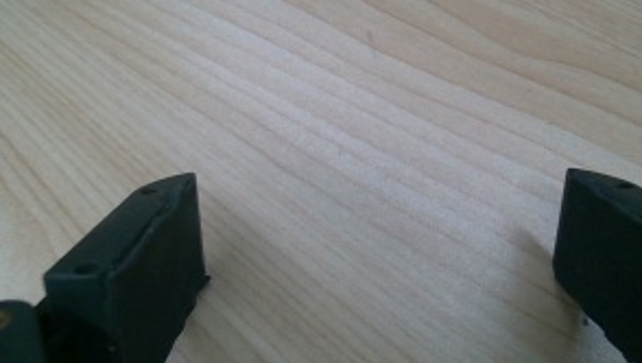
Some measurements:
The distance between the lens and point [241, 162] is 11.8 cm.
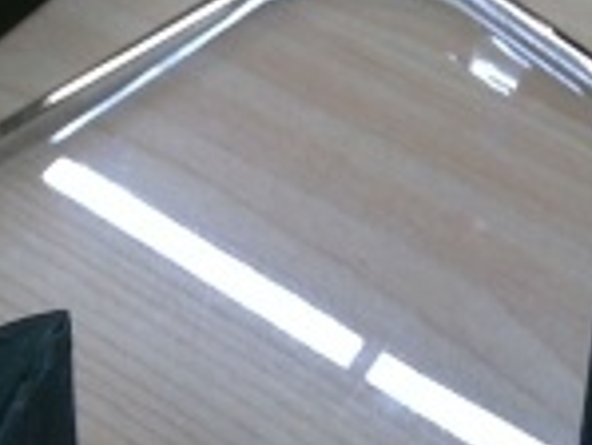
The distance between the lens and point [152, 272] is 17.4 cm.
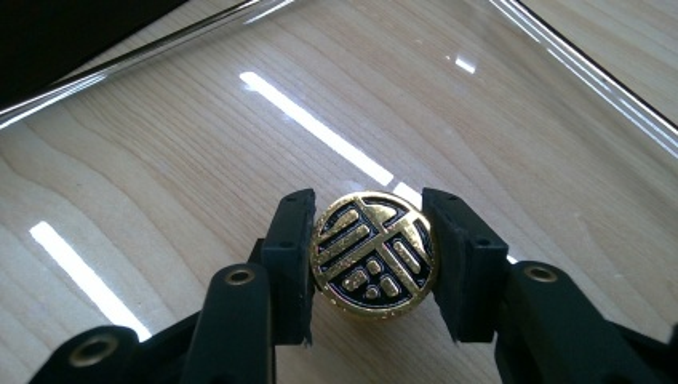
The distance between the lens and point [454, 301] is 7.6 cm.
